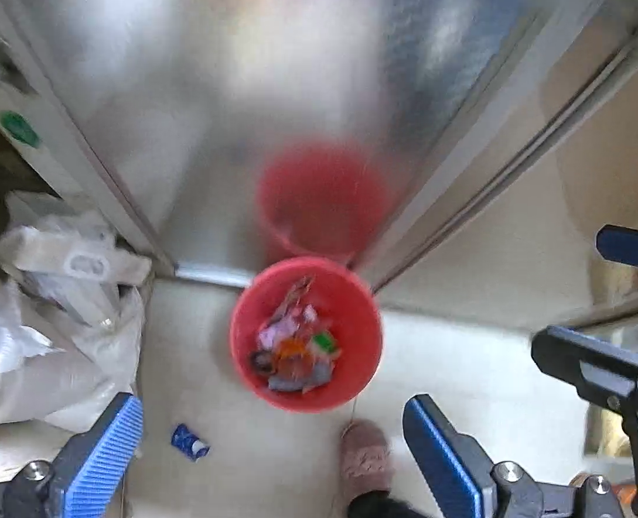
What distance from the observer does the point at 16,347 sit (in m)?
0.291

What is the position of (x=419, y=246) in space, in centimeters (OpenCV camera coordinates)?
(13.0, -1.8, 46.2)

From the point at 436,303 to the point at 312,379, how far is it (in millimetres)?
285

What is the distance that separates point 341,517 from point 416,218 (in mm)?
602

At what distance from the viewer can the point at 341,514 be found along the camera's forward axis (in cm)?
60.7

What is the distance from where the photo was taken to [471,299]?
63.5 centimetres

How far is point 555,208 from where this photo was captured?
1.056 feet

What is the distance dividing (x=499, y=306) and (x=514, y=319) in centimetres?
11.4

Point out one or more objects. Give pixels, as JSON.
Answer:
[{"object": "small blue wrapper", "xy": [189, 441]}, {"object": "metal door", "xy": [242, 80]}, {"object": "red bucket", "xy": [251, 314]}]

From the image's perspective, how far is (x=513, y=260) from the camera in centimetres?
45.5

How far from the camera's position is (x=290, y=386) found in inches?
22.80

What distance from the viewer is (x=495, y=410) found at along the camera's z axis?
76.9 cm

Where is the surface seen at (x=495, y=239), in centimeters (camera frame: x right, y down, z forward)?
(21.5, -2.8, 40.6)

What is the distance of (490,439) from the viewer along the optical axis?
739 millimetres

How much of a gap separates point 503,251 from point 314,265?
271 mm
